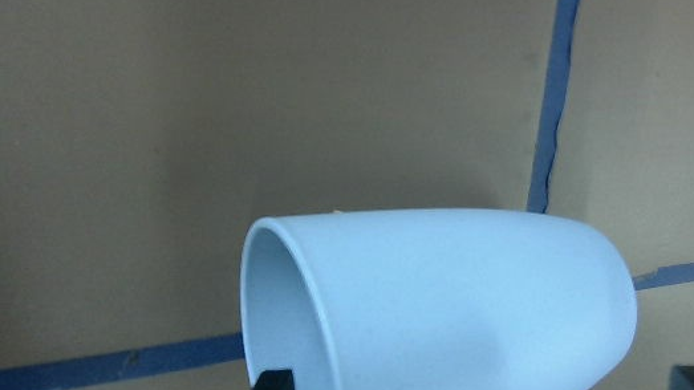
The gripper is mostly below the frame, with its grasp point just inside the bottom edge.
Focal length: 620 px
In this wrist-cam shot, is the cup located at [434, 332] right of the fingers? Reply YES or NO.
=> NO
